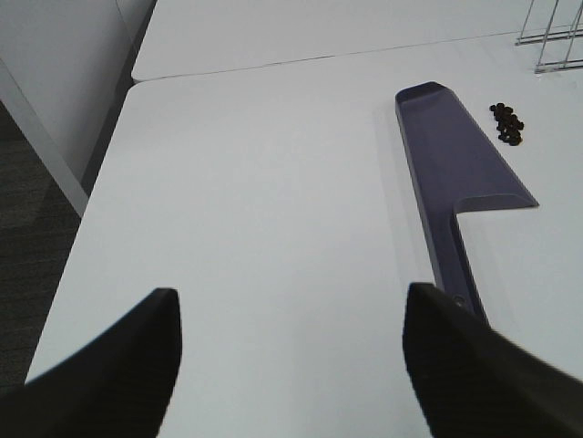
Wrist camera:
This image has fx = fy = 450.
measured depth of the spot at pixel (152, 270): 45.8 centimetres
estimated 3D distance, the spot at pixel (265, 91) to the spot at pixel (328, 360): 40.7 centimetres
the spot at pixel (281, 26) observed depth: 77.2 centimetres
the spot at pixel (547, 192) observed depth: 47.1 centimetres
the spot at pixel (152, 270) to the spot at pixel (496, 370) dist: 42.1 centimetres
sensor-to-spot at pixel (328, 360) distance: 37.0 centimetres
